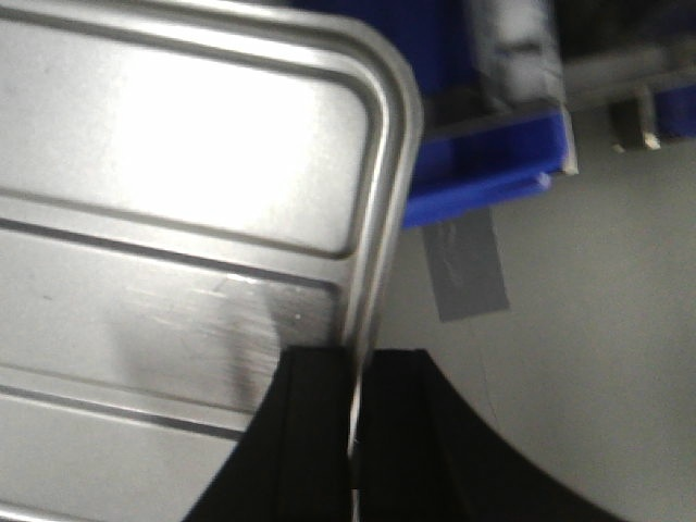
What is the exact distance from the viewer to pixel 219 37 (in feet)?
0.371

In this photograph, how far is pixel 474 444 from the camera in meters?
0.078

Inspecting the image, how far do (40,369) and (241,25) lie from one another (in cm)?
9.6

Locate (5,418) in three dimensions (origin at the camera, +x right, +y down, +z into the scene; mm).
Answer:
(-87, 45, 139)

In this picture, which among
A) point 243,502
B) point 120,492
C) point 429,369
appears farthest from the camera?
point 120,492

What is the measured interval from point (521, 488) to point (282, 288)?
6.9 centimetres

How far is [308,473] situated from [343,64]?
78 millimetres

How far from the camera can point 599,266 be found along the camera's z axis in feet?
3.021

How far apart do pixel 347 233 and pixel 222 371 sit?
46 mm

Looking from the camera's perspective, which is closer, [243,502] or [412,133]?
[243,502]

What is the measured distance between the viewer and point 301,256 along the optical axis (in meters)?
0.120

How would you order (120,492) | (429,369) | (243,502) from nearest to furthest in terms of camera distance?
1. (243,502)
2. (429,369)
3. (120,492)

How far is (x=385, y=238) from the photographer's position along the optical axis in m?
0.117

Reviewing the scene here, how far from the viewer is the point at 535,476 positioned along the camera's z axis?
70 mm

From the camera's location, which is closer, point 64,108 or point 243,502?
point 243,502

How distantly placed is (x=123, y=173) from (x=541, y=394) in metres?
0.944

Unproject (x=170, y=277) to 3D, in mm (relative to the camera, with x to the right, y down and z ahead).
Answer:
(-40, 8, 124)

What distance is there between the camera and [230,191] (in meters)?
0.117

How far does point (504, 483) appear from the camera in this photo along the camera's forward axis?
6.9cm

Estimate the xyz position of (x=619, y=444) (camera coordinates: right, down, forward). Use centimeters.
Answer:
(47.0, 34.7, 93.2)

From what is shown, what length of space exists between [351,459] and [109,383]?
0.235 feet

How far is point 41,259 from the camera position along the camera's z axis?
125 millimetres

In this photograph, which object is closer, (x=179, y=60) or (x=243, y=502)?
(x=243, y=502)
